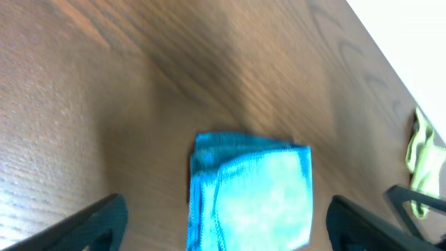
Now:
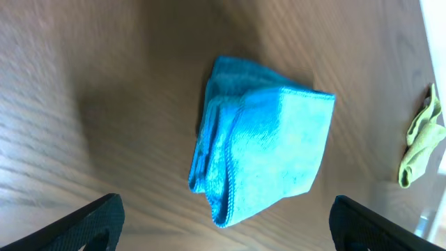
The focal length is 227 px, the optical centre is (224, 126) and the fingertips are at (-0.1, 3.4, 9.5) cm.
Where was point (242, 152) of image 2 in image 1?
[230, 216]
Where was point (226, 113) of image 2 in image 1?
[206, 186]
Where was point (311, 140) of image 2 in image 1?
[296, 193]
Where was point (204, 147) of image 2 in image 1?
[194, 218]
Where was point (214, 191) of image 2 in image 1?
out of view
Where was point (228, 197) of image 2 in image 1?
out of view
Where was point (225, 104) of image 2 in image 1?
[204, 178]
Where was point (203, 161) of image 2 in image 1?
[195, 230]
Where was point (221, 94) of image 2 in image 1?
[201, 169]
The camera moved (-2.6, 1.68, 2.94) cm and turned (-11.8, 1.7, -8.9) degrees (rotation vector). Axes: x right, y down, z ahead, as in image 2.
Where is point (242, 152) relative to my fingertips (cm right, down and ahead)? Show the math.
Match in image 1: (230, 216)
Lens distortion: small
Corrected for the turn = (230, 216) rotated by (11.8, -1.7, 8.9) degrees = (213, 165)
Parallax in x = 213 - 242 = -29 px
Pixels from centre = 213 - 224 = -11 px
Depth = (focal length * move right - pixels from centre * move ahead) / parallax = (227 * (-2.6) - (-11) * 2.94) / (-29) = (-590.2 - (-32.34)) / (-29) = -557.86 / (-29) = 19.2 cm
Right of the camera = (x - centre x) * depth / focal length = (242 - 224) * 19.2 / 227 = 1.5 cm
Down from the camera = (y - centre y) * depth / focal length = (152 - 126) * 19.2 / 227 = 2.2 cm
Offset = (right, down, depth) - fingertips = (1.5, 2.2, 19.2) - (-0.1, 3.4, 9.5) = (1.6, -1.2, 9.7) cm
Between the fingers? no
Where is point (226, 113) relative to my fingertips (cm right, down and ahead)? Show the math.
Match in image 1: (206, 186)
Lens distortion: small
Corrected for the turn = (206, 186) rotated by (11.8, -1.7, 8.9) degrees = (195, 134)
Parallax in x = 195 - 226 = -31 px
Pixels from centre = 195 - 224 = -29 px
Depth = (focal length * move right - pixels from centre * move ahead) / parallax = (227 * (-2.6) - (-29) * 2.94) / (-31) = (-590.2 - (-85.26)) / (-31) = -504.94 / (-31) = 16.3 cm
Right of the camera = (x - centre x) * depth / focal length = (226 - 224) * 16.3 / 227 = 0.1 cm
Down from the camera = (y - centre y) * depth / focal length = (113 - 126) * 16.3 / 227 = -0.9 cm
Offset = (right, down, depth) - fingertips = (0.1, -0.9, 16.3) - (-0.1, 3.4, 9.5) = (0.2, -4.3, 6.8) cm
Between the fingers? no
